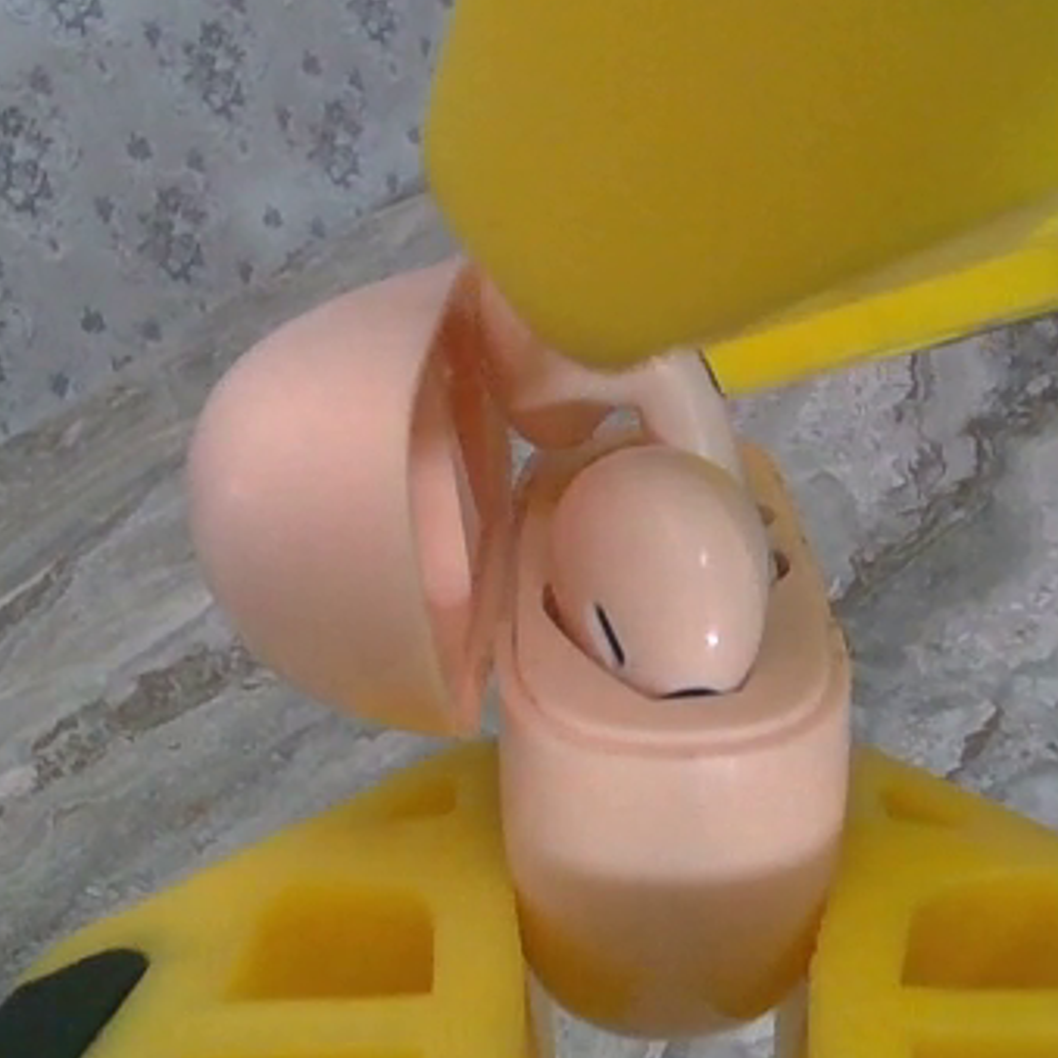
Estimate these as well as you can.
Of the two objects, the earbud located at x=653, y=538 and the lid, the one with the shorter real length is the earbud.
The horizontal direction the lid must move in the image to reach the earbud is right.
